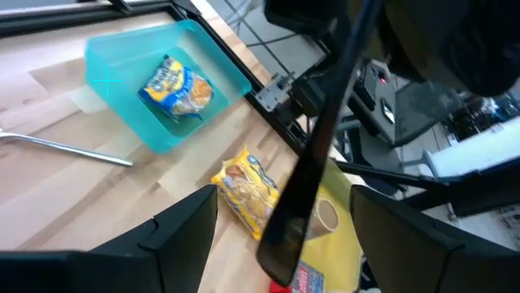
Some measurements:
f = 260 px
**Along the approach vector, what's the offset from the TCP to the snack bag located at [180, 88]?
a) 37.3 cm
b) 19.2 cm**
a

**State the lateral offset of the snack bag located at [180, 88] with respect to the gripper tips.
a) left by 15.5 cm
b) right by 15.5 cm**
a

